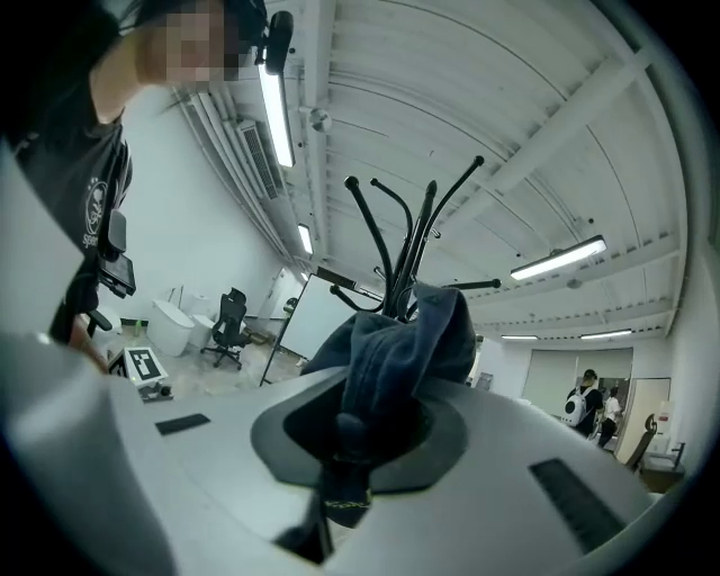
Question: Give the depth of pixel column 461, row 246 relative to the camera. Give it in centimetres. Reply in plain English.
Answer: Along the camera's viewing axis, pixel column 461, row 246 is 228.3 cm out.

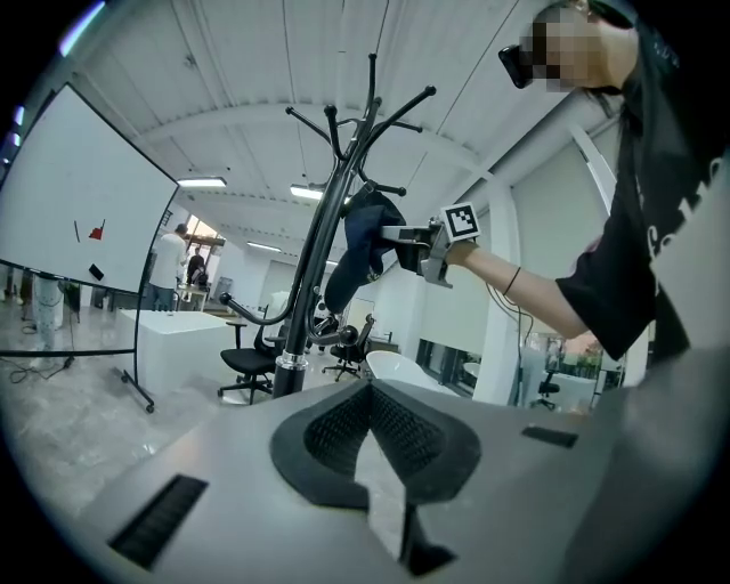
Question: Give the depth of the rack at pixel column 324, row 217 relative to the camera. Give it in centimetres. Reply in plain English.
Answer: Along the camera's viewing axis, the rack at pixel column 324, row 217 is 29.3 cm out.

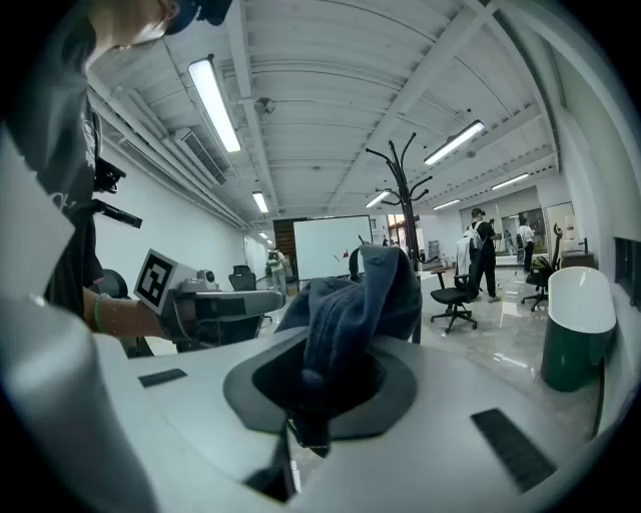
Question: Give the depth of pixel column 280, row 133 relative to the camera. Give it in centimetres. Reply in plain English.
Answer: Along the camera's viewing axis, pixel column 280, row 133 is 183.5 cm out.

